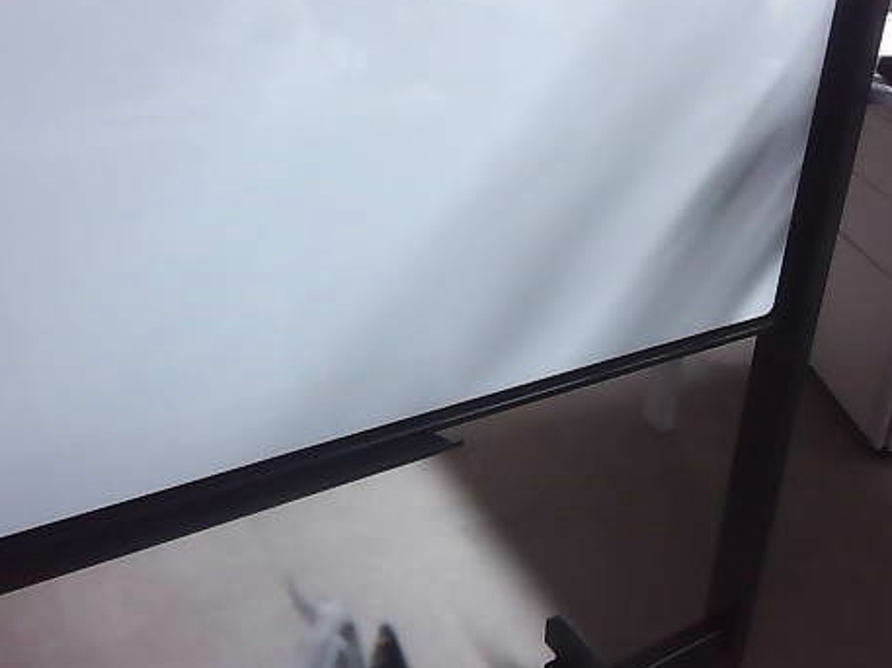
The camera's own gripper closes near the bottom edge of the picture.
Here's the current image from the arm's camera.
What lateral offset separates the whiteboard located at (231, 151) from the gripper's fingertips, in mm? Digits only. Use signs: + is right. -98
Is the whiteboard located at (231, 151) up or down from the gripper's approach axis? down
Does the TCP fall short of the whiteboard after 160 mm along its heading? Yes.
